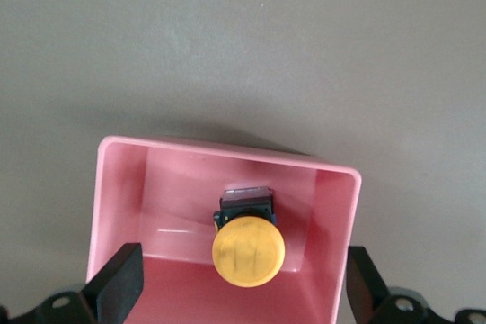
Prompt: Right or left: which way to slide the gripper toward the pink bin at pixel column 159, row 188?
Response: left

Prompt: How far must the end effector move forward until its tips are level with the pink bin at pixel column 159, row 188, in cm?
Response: 9.3

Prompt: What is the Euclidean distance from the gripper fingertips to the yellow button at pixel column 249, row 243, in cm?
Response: 1.9

